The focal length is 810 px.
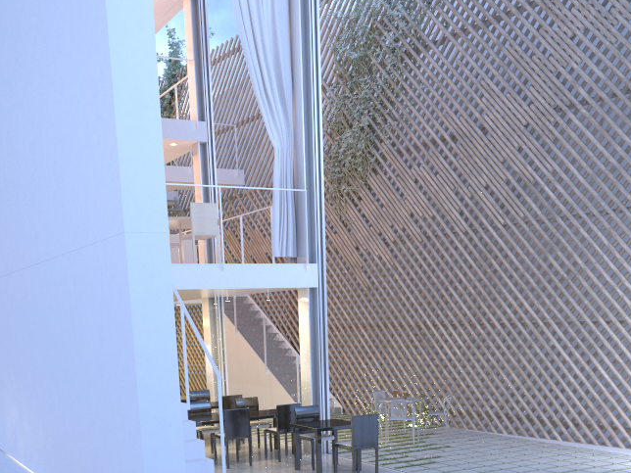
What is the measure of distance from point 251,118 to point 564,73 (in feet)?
14.3

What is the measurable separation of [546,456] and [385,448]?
4.06 feet

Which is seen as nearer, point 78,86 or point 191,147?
point 78,86

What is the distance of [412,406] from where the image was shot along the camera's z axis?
6.55m

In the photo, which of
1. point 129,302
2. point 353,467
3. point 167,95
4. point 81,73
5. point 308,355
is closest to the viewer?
point 129,302

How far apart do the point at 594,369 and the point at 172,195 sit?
270 inches

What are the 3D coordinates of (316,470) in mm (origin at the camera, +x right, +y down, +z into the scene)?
(15, 1464, 5086)

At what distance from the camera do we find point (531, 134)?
6.84m

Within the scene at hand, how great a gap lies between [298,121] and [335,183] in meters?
2.58

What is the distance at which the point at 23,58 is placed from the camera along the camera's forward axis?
4865 mm

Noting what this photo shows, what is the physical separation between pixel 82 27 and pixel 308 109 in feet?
8.46

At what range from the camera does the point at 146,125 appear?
3570mm

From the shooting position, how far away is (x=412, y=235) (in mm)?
7806

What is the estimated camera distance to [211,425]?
20.2 ft

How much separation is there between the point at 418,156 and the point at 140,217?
4630 millimetres

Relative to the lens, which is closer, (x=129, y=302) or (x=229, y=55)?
(x=129, y=302)

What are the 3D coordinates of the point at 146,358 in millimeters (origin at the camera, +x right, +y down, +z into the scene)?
(-717, 500, 3446)

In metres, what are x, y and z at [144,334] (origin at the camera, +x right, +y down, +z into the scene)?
(-0.72, 0.40, 3.45)

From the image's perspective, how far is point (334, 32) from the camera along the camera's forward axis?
8.96 m

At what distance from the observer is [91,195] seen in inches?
152

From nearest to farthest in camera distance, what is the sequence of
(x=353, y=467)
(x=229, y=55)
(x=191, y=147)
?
(x=353, y=467), (x=191, y=147), (x=229, y=55)

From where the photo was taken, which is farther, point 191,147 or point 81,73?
point 191,147

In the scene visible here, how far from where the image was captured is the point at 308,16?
6.27 meters
